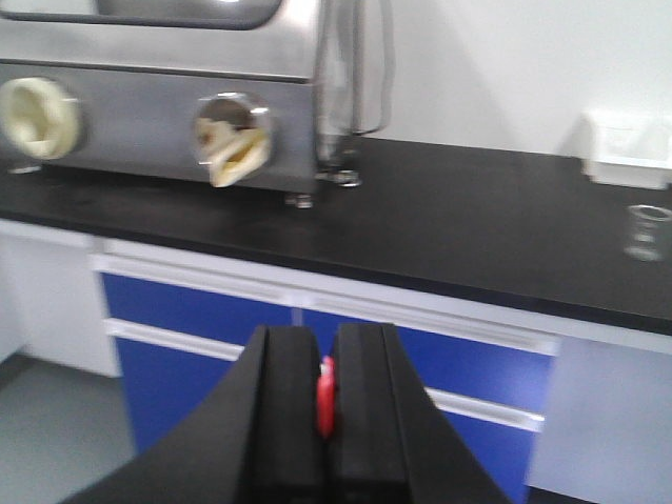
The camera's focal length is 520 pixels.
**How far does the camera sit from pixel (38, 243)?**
Somewhere near 1.335 meters.

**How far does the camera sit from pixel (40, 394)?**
Somewhere near 1.470 meters.

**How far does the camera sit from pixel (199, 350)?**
Somewhere near 0.895 meters.

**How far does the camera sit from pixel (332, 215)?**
Somewhere near 0.881 meters.

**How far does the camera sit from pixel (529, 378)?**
Somewhere near 0.753 meters.

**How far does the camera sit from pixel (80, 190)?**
Somewhere near 0.944 meters.

